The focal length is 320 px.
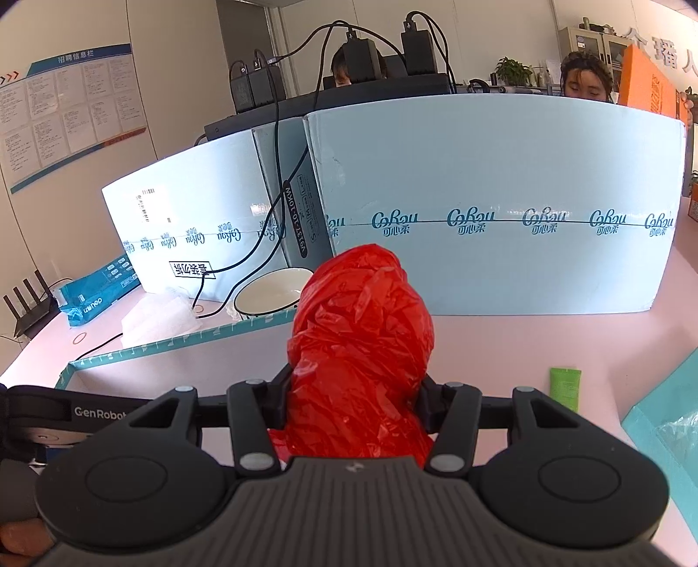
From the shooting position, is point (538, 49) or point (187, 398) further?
point (538, 49)

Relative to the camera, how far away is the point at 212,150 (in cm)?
37.8

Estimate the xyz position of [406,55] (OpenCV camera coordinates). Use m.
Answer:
(0.072, -0.306, 0.340)

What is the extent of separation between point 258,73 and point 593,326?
0.61 m

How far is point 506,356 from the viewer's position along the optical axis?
34.1 cm

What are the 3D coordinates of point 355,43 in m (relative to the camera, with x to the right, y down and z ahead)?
(0.005, -0.335, 0.350)

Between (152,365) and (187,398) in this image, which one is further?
(152,365)

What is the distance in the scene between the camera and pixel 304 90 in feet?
11.77

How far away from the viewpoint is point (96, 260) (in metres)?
1.55

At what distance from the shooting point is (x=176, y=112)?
6.709 feet

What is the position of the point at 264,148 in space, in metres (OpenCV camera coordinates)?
(-0.107, -0.173, 0.362)

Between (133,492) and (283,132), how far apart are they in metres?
0.43

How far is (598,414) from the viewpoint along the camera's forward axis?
0.790 feet

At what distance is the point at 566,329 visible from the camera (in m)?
0.35

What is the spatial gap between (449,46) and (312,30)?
5.594ft

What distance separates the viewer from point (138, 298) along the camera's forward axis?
2.148ft

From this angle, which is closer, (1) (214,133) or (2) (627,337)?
(2) (627,337)

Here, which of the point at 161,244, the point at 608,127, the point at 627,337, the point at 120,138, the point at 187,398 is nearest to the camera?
the point at 187,398

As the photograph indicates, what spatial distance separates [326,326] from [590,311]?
415mm

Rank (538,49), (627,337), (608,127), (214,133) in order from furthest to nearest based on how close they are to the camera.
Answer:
(538,49)
(214,133)
(627,337)
(608,127)

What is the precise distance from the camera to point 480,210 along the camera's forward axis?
0.33 metres

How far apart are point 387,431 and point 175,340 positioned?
264 millimetres

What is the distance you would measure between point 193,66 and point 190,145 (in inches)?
30.19
